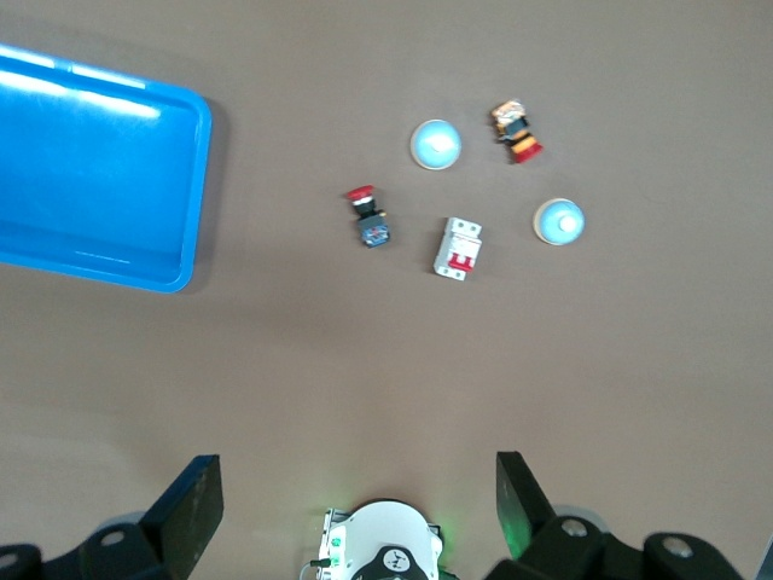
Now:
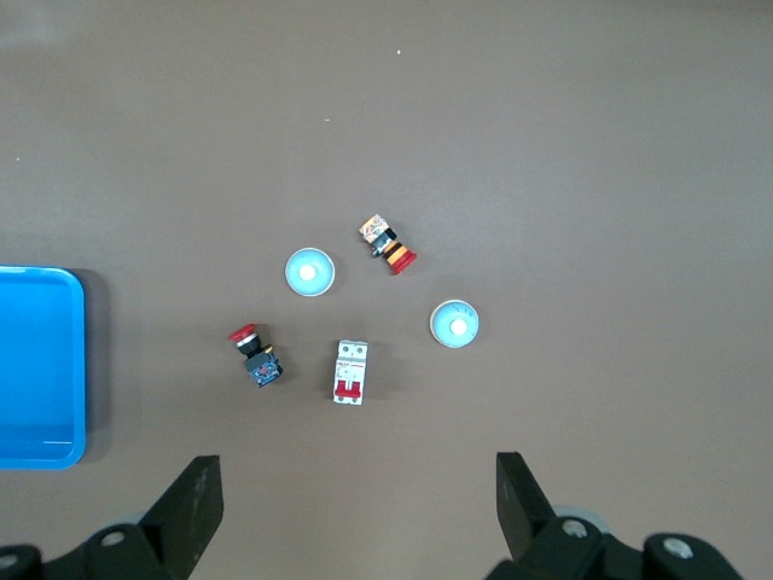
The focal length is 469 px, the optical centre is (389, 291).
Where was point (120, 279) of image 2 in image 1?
[244, 116]
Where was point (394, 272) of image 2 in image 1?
[513, 161]
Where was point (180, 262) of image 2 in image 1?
[308, 110]
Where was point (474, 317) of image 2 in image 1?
[579, 219]
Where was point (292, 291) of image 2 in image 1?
[413, 161]
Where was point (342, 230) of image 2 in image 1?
[474, 109]
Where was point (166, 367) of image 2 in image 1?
[276, 214]
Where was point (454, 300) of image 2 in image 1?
[564, 199]
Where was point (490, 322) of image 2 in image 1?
[592, 227]
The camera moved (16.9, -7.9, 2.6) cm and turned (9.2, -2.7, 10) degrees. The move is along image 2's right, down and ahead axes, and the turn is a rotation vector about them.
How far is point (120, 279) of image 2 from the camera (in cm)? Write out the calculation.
Match in image 1: (244, 116)
Lens distortion: small
With the camera's turn undone = (244, 116) rotated by (-9.2, 2.7, -10) degrees = (253, 223)
Shift in x = 253 - 120 = 133 px
Pixels from centre = 253 - 389 = -136 px
Depth = (focal length · move right - pixels from centre · move ahead) / shift = (469 · 16.9 - (-136) · 2.6) / 133 = (7926.1 - (-353.6)) / 133 = 8279.7 / 133 = 62.3 cm
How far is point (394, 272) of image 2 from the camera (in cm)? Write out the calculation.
Match in image 1: (513, 161)
Lens distortion: small
With the camera's turn undone = (513, 161) rotated by (-9.2, 2.7, -10) degrees = (515, 217)
Shift in x = 515 - 394 = 121 px
Pixels from centre = 515 - 389 = 126 px
Depth = (focal length · move right - pixels from centre · move ahead) / shift = (469 · 16.9 - 126 · 2.6) / 121 = (7926.1 - 327.6) / 121 = 7598.5 / 121 = 62.8 cm
